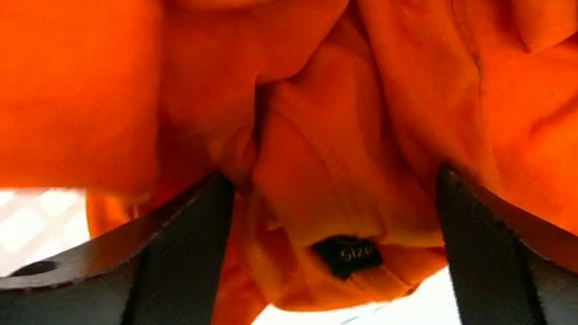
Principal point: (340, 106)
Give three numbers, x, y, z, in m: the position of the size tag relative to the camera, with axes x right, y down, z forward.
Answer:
(0.002, 0.042, 0.135)
